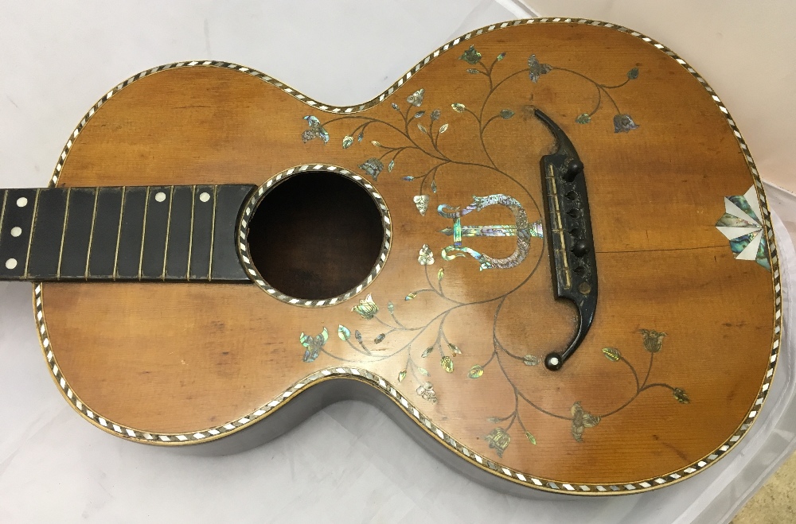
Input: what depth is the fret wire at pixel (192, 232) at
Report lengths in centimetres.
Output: That's 39.9cm.
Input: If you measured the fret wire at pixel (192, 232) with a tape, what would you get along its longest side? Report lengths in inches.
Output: Probably 2.2in.
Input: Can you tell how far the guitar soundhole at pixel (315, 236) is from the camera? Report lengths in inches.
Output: Roughly 18.9in.
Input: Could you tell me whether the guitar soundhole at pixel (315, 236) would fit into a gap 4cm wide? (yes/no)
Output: No
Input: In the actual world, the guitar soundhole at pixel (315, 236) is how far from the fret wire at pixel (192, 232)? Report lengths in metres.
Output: My estimate is 0.102m.
